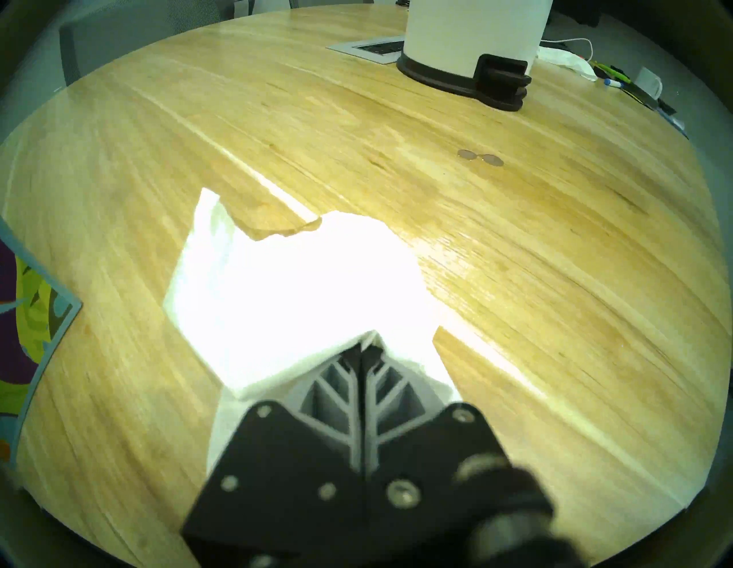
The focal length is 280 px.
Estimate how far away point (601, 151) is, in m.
0.265
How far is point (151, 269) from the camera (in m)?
0.137
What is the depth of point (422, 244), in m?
0.159
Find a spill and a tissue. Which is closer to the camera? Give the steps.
Spill: at (491, 160), depth ≈ 21.9 cm
Tissue: at (286, 286), depth ≈ 12.9 cm
Comparison: 12.9 < 21.9
Answer: tissue
